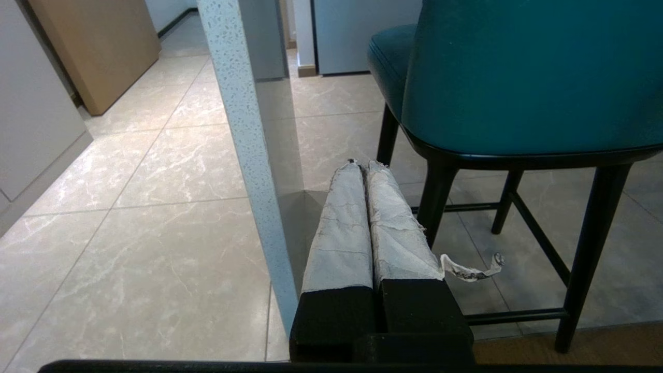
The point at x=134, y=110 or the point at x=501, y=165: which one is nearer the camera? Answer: The point at x=501, y=165
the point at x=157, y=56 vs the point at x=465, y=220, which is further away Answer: The point at x=157, y=56
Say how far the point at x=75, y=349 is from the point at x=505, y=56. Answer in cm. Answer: 111.0 centimetres
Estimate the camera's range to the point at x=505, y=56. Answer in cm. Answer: 32.4 centimetres
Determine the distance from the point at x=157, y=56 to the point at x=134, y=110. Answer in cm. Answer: 95.1 centimetres
